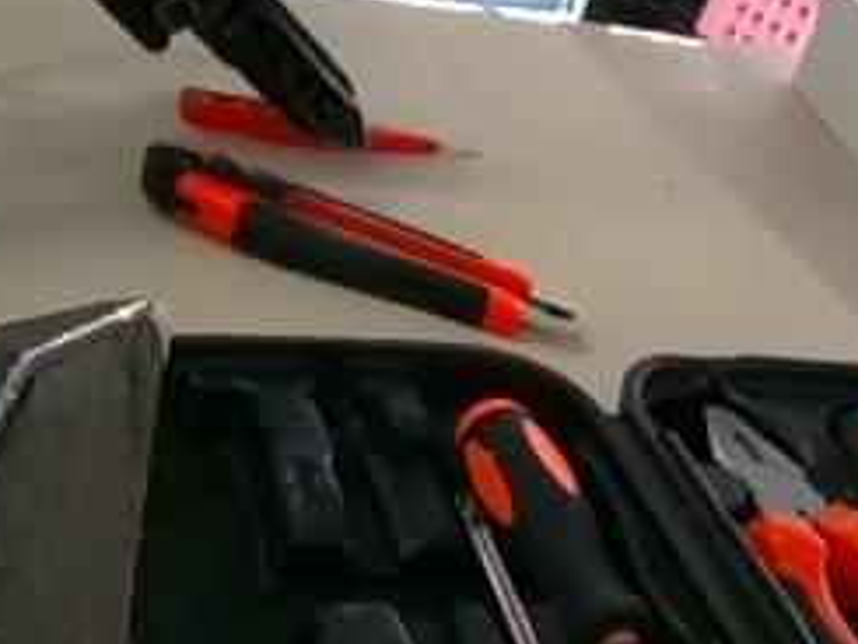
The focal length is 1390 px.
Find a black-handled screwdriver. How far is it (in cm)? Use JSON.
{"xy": [523, 481], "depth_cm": 34.3}
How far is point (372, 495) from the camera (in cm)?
33.7
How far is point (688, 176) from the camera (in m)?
0.625
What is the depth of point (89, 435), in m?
0.085
